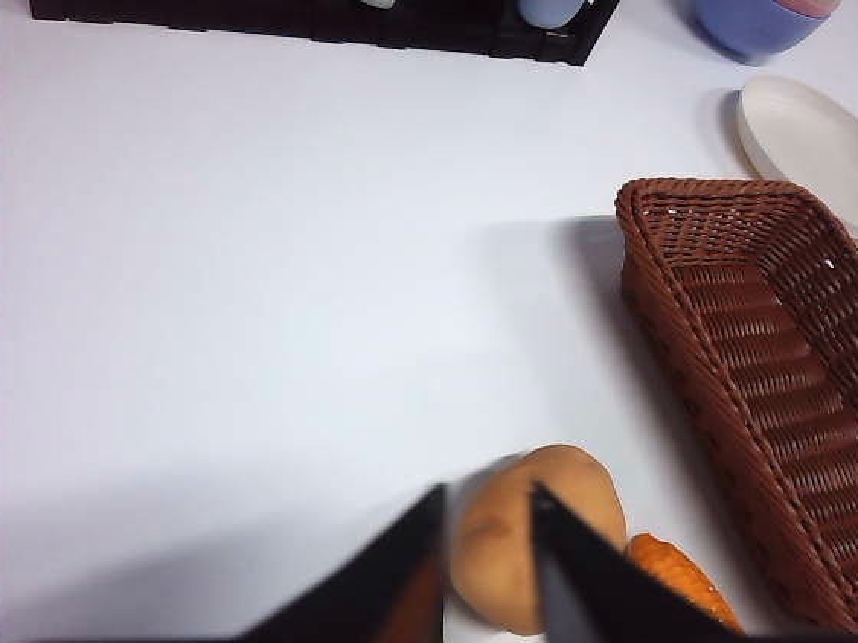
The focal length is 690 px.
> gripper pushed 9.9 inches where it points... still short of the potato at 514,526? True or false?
False
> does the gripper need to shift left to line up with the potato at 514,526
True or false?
False
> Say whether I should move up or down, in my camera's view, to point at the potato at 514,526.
Down
